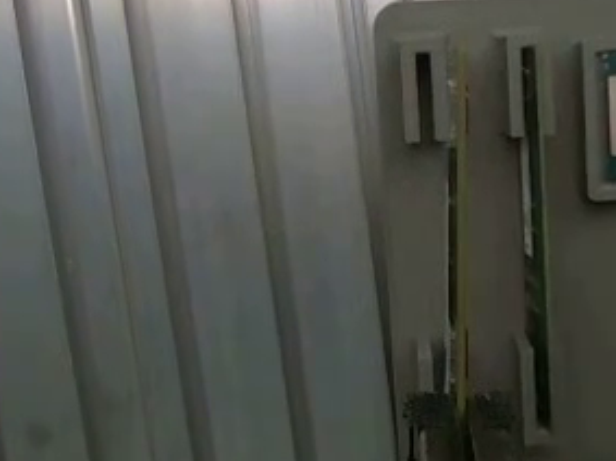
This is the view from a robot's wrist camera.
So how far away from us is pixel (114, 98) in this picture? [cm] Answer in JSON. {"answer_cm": 32.9}
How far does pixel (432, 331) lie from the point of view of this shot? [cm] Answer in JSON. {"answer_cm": 32.1}
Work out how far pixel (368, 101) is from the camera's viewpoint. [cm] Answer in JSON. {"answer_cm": 31.8}
